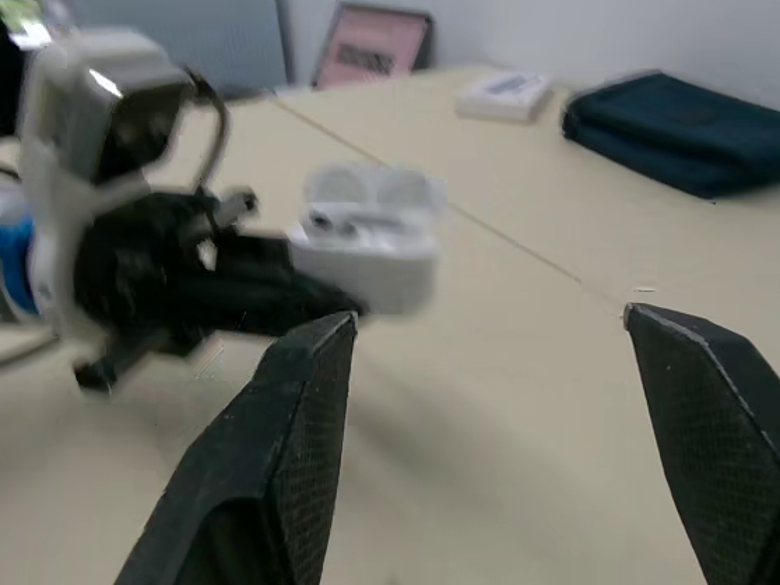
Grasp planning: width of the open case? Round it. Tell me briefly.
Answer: I'd put it at 6cm.
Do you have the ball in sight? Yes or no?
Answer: no
